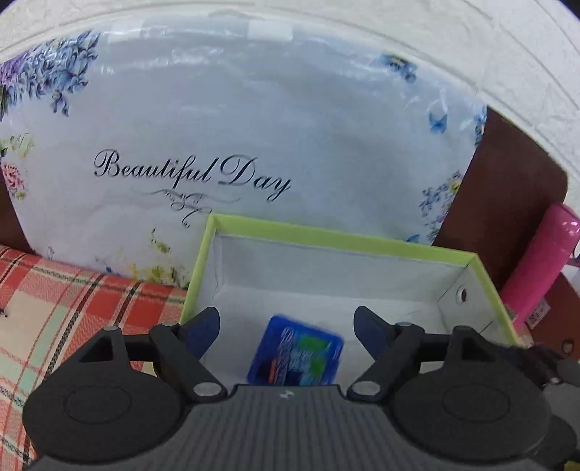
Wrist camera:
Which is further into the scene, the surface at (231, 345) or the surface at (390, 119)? surface at (231, 345)
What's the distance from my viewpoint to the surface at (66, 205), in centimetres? 20.7
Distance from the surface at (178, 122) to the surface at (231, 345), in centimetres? 19.4
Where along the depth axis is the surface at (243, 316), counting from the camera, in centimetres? 25.8
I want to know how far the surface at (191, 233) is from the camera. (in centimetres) 23.7
